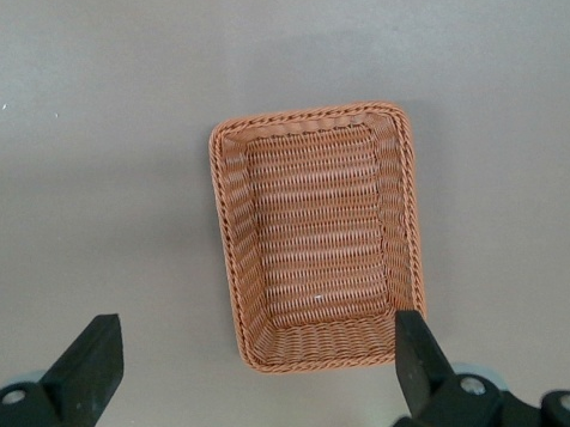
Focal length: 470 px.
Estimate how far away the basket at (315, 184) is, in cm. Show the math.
Physical span ≈ 33.2 cm
Edge pixels: (306, 110), (337, 367)
Apparent span = √((337 − 306)² + (367 − 110)²) = 259 px
Distance = focal length × physical span / apparent span = 470 × 33.2 / 259 = 60.2 cm
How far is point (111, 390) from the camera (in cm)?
14.1
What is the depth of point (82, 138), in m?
0.63
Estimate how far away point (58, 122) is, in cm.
63.1
